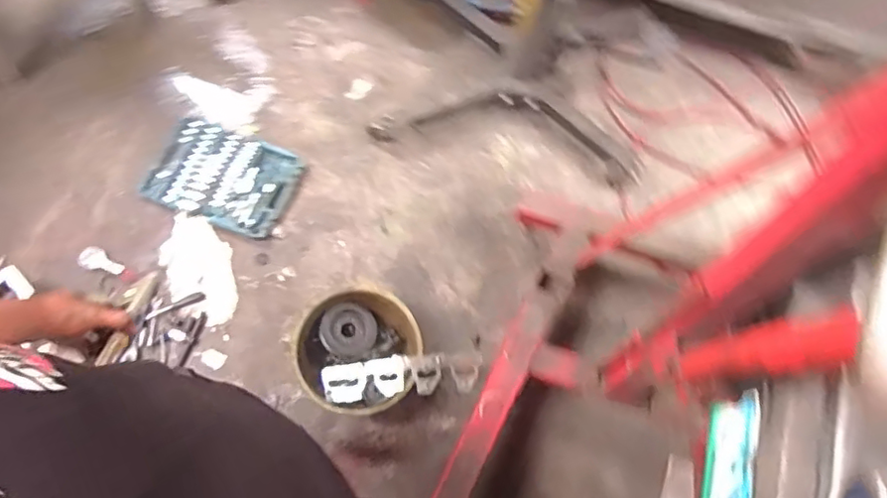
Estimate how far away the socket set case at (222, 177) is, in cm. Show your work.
Opposite edges: (164, 152), (291, 201)
Real span ≈ 39.2 cm
Span in pixels = √((291 - 164)² + (201 - 152)²) = 136 px
Focal length ≈ 590 px
Distance from the camera = focal length × real span / span in pixels = 590 × 39.2 / 136 = 170.1 cm
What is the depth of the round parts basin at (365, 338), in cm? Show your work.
Opposite edges: (291, 351), (423, 351)
Real span ≈ 34.1 cm
Span in pixels = 423 - 291 = 132 px
Distance from the camera = focal length × real span / span in pixels = 590 × 34.1 / 132 = 152.4 cm
